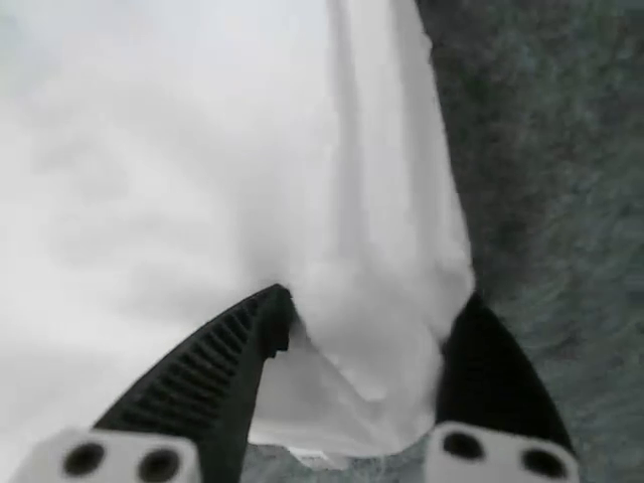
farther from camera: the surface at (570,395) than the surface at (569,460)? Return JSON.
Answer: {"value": true}
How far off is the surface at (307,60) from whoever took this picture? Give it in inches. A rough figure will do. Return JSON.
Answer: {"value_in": 4}
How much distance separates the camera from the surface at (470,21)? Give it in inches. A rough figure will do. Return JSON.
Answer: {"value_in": 3}
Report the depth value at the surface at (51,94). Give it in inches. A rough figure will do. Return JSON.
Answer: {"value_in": 4}
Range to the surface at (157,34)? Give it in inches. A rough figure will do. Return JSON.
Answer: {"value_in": 4}
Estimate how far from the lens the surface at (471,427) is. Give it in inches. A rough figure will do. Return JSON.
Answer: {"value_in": 3}
